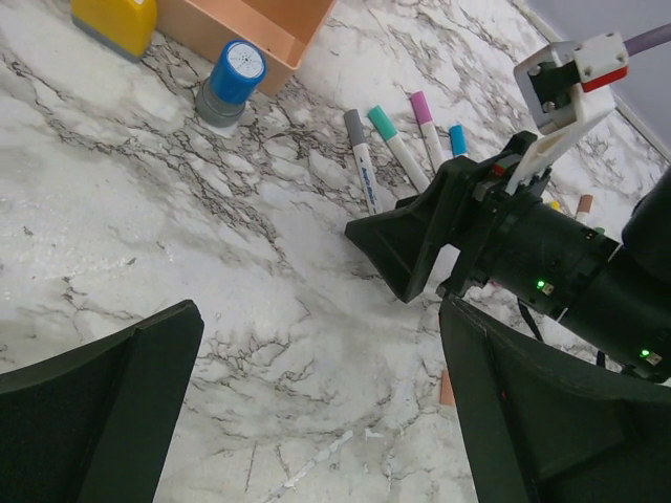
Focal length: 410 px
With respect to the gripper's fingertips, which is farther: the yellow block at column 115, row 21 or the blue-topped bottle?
the yellow block
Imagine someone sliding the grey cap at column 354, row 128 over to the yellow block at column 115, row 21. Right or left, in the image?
left
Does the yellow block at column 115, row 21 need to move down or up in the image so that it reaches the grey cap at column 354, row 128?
down
